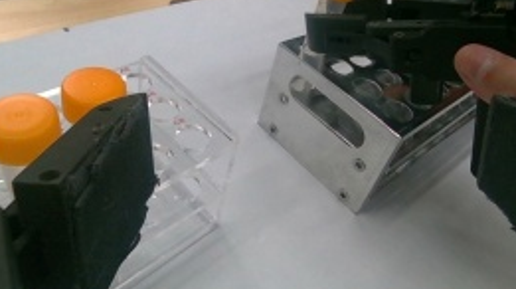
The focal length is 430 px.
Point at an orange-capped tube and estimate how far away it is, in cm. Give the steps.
Pixel: (93, 86)
Edge pixels: (62, 103), (117, 73)
Apparent span = sqrt((117 - 62)^2 + (103 - 73)^2) = 63 px
Real span ≈ 2.1 cm
Depth = focal length * real span / apparent span = 430 * 2.1 / 63 = 14.3 cm
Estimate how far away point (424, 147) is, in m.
0.295
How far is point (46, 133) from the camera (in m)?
0.128
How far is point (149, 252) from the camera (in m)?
0.231
